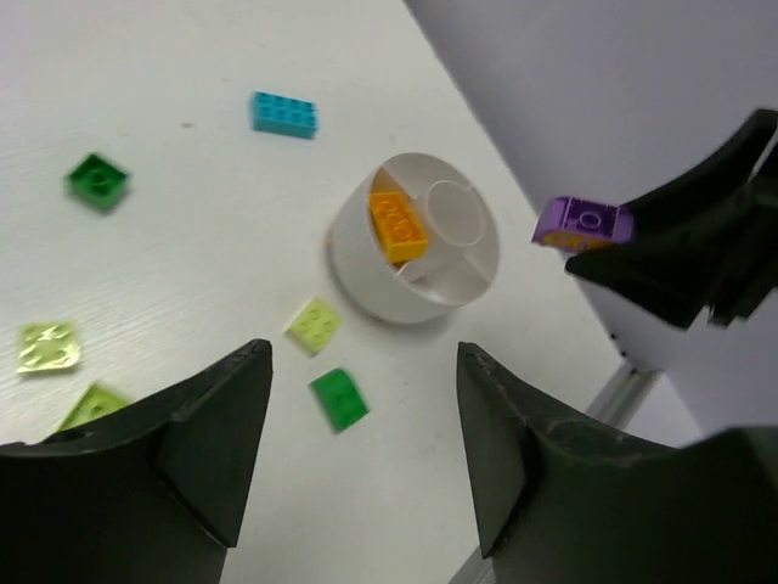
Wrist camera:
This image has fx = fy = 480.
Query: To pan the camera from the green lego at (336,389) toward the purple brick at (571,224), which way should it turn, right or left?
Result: right
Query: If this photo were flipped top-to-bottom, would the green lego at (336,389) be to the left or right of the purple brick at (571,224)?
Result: left
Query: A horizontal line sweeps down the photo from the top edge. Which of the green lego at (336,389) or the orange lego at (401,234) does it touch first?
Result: the orange lego
